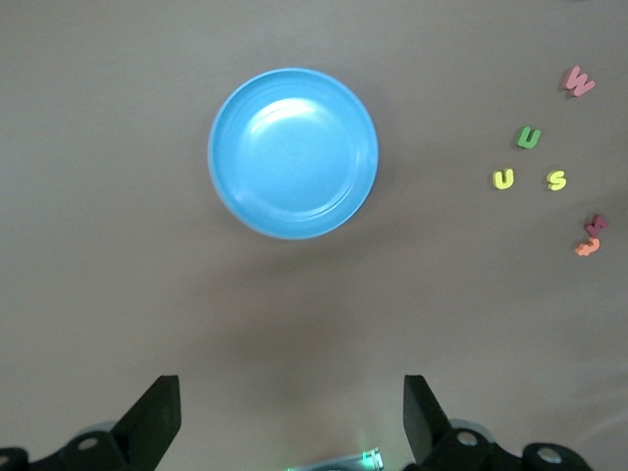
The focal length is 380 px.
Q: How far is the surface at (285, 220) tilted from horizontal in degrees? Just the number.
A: 24
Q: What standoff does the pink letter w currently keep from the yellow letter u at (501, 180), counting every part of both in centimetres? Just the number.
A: 11
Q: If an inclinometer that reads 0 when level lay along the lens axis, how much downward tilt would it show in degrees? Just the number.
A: 72
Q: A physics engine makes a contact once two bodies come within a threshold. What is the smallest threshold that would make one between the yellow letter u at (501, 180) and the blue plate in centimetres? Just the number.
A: 16
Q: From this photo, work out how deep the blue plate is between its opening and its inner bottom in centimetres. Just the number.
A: 2
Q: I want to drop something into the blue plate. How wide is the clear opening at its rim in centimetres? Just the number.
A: 19
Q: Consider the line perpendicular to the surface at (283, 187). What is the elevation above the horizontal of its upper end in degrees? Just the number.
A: 89
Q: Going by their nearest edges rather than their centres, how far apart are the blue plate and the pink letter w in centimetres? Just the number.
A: 24
